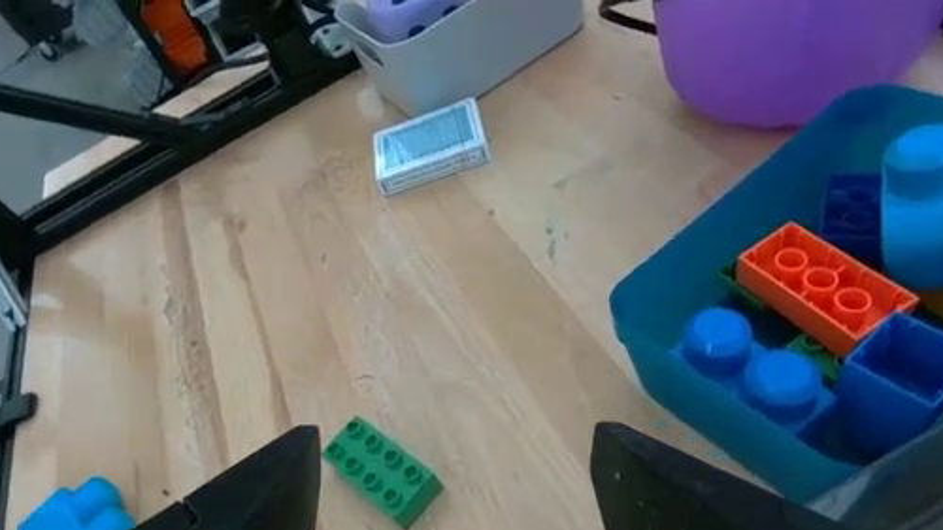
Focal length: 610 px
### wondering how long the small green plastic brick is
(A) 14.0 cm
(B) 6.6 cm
B

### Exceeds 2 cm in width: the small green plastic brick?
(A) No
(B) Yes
B

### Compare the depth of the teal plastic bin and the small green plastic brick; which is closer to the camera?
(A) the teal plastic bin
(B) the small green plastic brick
A

